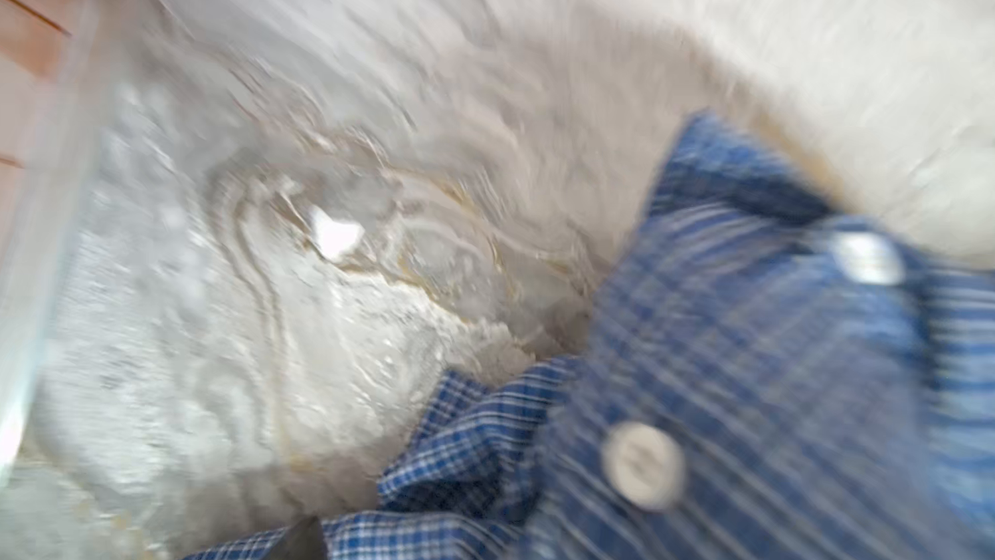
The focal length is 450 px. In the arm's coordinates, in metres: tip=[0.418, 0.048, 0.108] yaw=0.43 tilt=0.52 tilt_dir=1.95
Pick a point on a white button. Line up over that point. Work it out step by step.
White button: pixel (867, 257)
Spot straight below the gripper: (502, 443)
Error right in the image ≈ 0.081 m
Error up in the image ≈ 0.055 m
Image right, in the arm's axes = (cos(yaw), sin(yaw)) = (cos(0.43), sin(0.43)) = (0.909, 0.417)
Image up, in the arm's axes = (-sin(yaw), cos(yaw)) = (-0.417, 0.909)
Move = error right × image right + error up × image up = 0.081 × (0.909, 0.417) + 0.055 × (-0.417, 0.909) = (0.051, 0.084) m
Target = tip + move = (0.418, 0.048) + (0.051, 0.084) = (0.469, 0.132) m
Distance to move = √(0.051² + 0.084²) = 0.098 m
Lined up already (within 0.02 m)? 0.098 ≥ 0.02, so no
